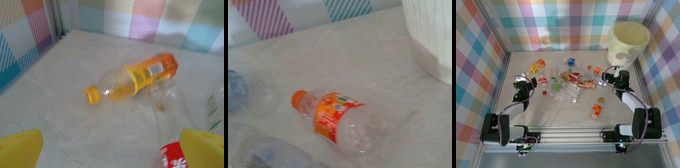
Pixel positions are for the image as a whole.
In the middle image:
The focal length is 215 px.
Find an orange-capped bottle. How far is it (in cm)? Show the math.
Pixel: (338, 120)
Edges: (323, 137), (350, 98)
Size in the image = sqrt((350 - 323)^2 + (137 - 98)^2) = 47 px
Actual size: about 5.3 cm
Depth = focal length * actual size / size in the image = 215 * 5.3 / 47 = 24.2 cm
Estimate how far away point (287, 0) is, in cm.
41.1
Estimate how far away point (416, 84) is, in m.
0.291
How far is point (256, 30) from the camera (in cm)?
46.5
